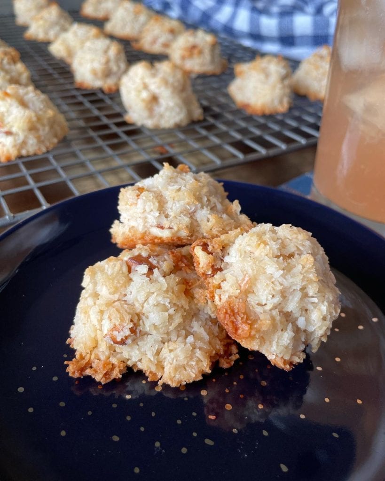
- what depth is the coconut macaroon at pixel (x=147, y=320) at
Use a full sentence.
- Seen from the camera, the coconut macaroon at pixel (x=147, y=320) lies at a depth of 20.1 cm.
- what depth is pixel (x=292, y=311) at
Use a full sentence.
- Seen from the camera, pixel (x=292, y=311) lies at a depth of 19.5 cm.
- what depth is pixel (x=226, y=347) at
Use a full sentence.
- Seen from the camera, pixel (x=226, y=347) lies at a depth of 20.8 cm.
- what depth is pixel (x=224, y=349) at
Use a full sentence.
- Seen from the camera, pixel (x=224, y=349) lies at a depth of 20.7 cm.
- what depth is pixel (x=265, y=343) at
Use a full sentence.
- Seen from the camera, pixel (x=265, y=343) lies at a depth of 19.2 cm.
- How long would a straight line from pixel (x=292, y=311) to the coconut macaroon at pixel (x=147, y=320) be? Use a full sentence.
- A straight line from pixel (x=292, y=311) to the coconut macaroon at pixel (x=147, y=320) would be 4.0 cm long.
